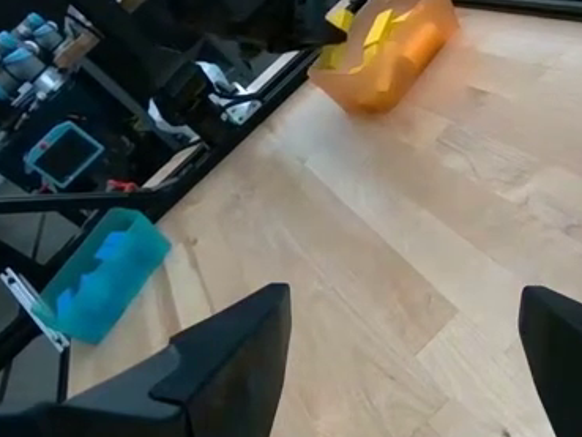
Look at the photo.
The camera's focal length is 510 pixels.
### Need depth of the spot at x=21, y=232 from the camera. Round it. Reply in plain English.
Close to 486 centimetres.

### Tell me the distance from the camera to the spot at x=152, y=145. Round it. Reply in plain English.
Roughly 315 centimetres from the viewpoint.

### Is the spot at x=574, y=395 less than 4 centimetres from the camera? Answer yes or no.
No.

### Roughly how far is the spot at x=390, y=97 from the spot at x=40, y=164 in the actual scene? Round it. Reply in plain English.
I get 244 centimetres.

### Pick the nearer of the spot at x=524, y=368 and the spot at x=40, y=164. Reply in plain English.
It looks like the spot at x=524, y=368 is nearer.

### what depth is the spot at x=330, y=384 at
Round it. Reply in plain English.
41 centimetres or so.

